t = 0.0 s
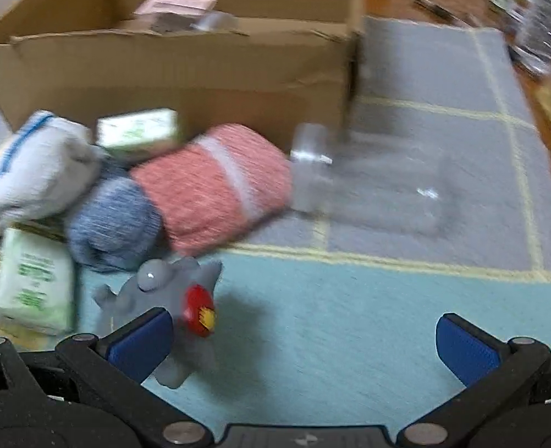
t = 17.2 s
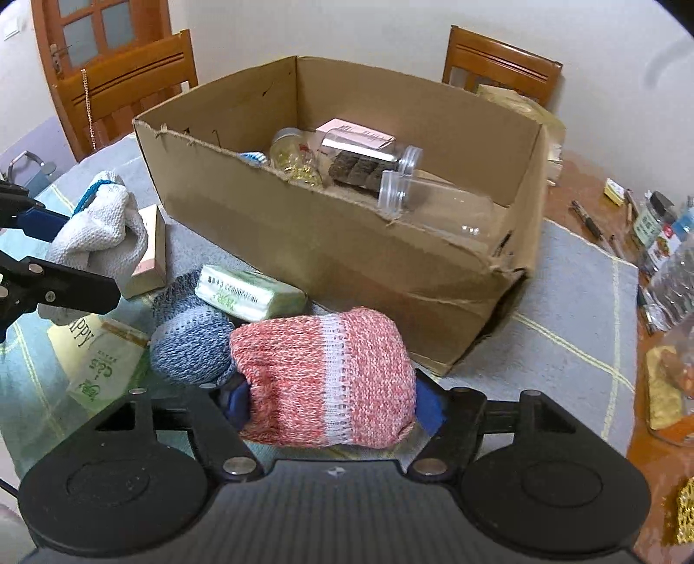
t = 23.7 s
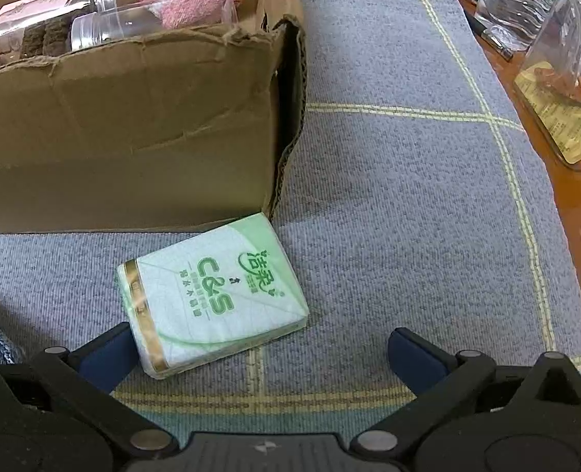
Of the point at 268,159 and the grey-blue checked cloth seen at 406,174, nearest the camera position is the point at 268,159.
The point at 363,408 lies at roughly 140 mm from the camera.
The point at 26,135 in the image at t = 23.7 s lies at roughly 90 mm from the camera.
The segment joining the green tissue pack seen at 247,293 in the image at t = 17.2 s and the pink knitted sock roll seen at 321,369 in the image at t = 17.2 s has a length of 63 mm.
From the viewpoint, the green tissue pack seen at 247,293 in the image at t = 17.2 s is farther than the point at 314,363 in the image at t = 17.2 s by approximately 38 mm.
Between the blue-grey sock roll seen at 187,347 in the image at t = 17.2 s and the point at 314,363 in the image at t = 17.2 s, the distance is 78 mm.
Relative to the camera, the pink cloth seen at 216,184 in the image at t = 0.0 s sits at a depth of 231 mm.
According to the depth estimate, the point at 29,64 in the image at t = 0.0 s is 233 mm from the camera.
